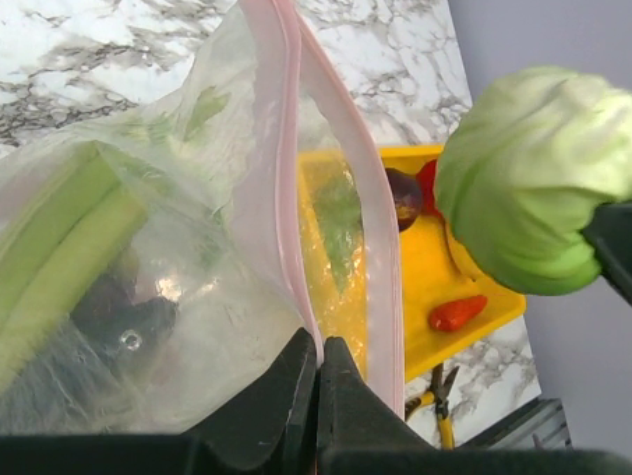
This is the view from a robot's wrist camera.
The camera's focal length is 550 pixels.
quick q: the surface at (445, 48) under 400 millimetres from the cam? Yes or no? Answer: no
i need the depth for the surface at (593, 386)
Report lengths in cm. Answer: ~83.1 centimetres
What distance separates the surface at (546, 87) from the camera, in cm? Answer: ~22.3 centimetres
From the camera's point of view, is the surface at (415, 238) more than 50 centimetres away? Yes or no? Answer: yes
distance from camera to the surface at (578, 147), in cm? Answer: ~20.9 centimetres
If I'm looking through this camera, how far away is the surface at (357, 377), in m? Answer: ~0.107 metres
